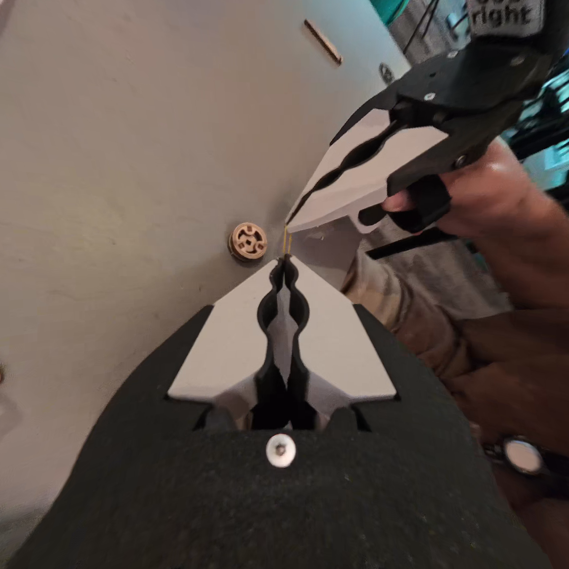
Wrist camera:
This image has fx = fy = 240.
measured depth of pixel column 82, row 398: 11.3cm
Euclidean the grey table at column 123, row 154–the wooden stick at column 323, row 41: 24.7cm
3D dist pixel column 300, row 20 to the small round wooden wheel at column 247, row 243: 25.1cm
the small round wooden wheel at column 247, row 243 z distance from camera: 16.7cm
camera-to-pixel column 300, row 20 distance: 24.0cm
